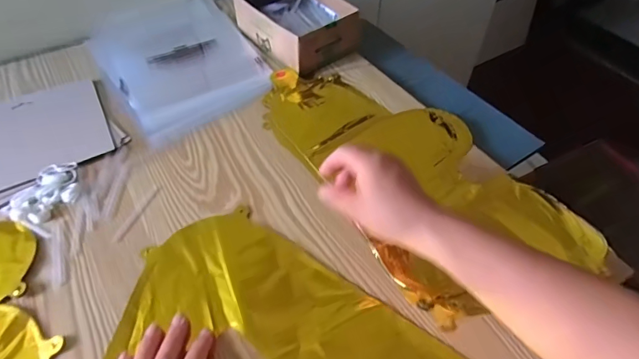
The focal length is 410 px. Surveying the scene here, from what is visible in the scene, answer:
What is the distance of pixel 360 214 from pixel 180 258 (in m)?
0.20

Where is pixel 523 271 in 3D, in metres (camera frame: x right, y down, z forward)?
(0.156, 0.070, 0.323)

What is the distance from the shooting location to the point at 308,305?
39.9cm

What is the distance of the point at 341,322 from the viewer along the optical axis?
389mm

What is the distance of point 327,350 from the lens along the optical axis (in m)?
0.38

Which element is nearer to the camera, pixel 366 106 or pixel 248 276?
pixel 248 276

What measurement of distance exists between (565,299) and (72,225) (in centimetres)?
48.4

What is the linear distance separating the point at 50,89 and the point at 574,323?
0.70 metres

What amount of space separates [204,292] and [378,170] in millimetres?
211

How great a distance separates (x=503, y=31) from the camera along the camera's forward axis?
202.8 centimetres

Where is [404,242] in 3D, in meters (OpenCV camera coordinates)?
(0.073, 0.054, 0.361)

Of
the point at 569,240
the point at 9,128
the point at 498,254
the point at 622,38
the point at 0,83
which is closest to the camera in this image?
the point at 498,254

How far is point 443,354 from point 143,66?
0.58 metres

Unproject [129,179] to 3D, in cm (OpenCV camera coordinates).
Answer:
(-23.6, 0.0, 50.4)

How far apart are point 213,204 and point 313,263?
142 mm

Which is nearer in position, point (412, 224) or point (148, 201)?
point (412, 224)

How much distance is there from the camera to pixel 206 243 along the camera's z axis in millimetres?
445

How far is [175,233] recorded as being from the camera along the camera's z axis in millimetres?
456

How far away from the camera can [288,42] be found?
59.1 cm

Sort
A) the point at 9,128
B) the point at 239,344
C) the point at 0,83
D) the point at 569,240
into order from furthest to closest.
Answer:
the point at 0,83 > the point at 9,128 > the point at 569,240 > the point at 239,344

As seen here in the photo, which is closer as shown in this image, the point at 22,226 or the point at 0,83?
the point at 22,226

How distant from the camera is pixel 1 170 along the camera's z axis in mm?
513

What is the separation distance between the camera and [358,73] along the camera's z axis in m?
0.63
